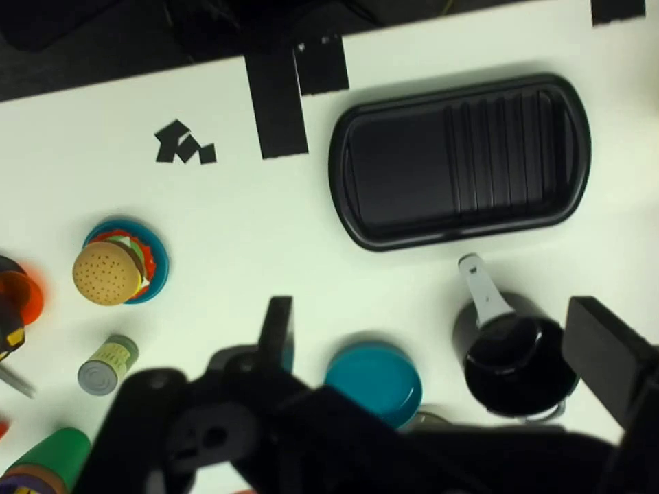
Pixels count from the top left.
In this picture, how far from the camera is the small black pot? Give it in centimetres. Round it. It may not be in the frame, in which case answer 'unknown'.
58
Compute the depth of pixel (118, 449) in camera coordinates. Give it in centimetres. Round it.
9
